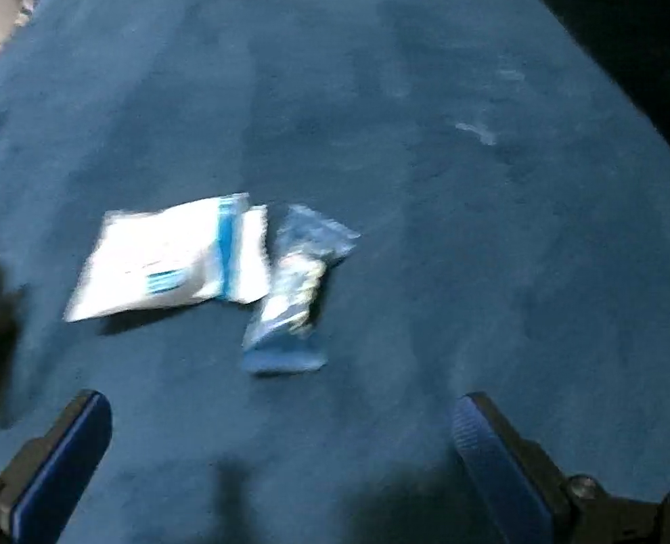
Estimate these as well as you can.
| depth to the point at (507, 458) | 8 cm. |
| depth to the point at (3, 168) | 25 cm. |
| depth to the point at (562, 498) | 7 cm. |
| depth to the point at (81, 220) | 22 cm. |
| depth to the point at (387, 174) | 22 cm. |
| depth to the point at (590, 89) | 24 cm. |
